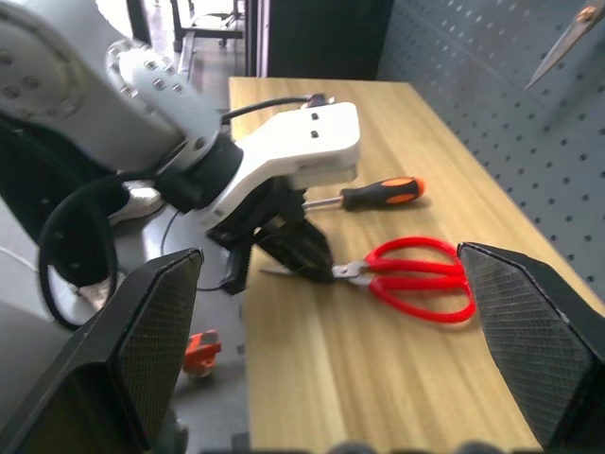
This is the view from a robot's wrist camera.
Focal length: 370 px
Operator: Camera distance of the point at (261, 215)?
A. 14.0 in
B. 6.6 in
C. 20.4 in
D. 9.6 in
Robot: D. 9.6 in
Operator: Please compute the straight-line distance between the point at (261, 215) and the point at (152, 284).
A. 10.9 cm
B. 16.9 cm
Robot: B. 16.9 cm
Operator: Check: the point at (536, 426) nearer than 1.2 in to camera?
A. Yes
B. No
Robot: B. No
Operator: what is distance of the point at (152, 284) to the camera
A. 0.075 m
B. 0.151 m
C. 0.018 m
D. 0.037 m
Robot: A. 0.075 m
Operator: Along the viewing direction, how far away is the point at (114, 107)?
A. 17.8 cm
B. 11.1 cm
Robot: A. 17.8 cm
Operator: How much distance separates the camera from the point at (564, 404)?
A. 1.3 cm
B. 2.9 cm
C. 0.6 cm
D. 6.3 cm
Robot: D. 6.3 cm
